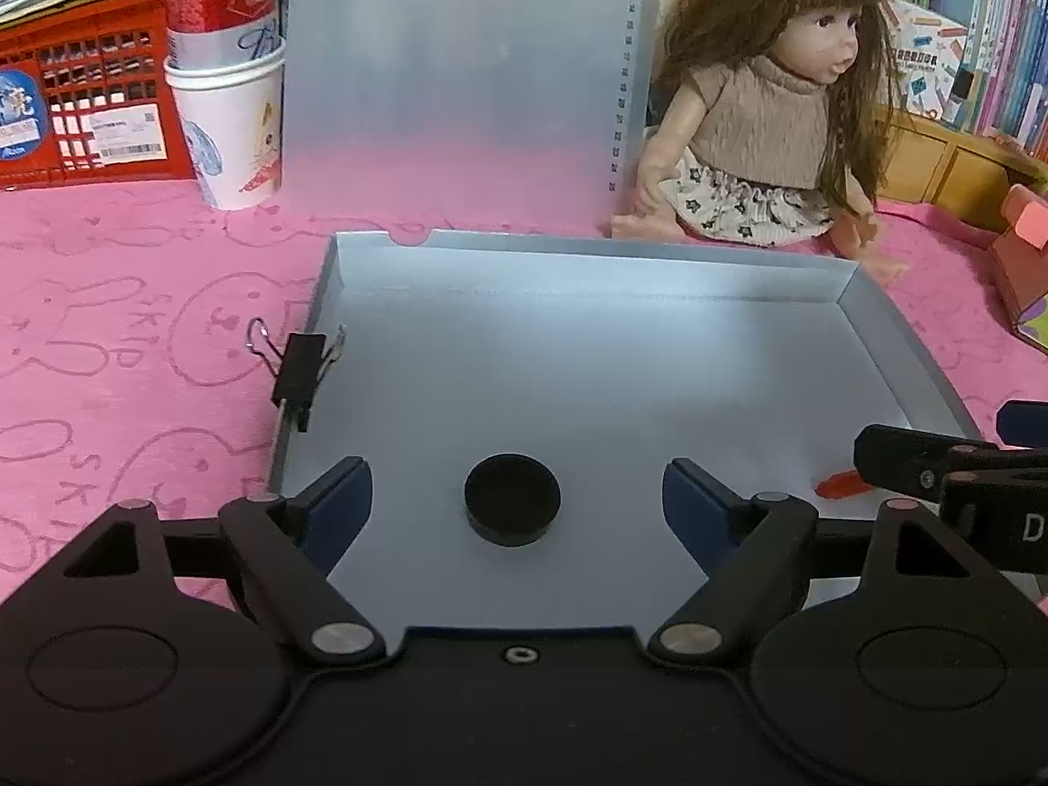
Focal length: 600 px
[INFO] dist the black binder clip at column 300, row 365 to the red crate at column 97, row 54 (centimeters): 30.4
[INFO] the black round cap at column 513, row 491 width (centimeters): 3.4
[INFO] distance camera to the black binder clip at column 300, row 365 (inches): 8.1
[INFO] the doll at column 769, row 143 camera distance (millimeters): 353
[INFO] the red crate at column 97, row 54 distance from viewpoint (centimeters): 29.8
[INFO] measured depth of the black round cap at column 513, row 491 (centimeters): 20.4
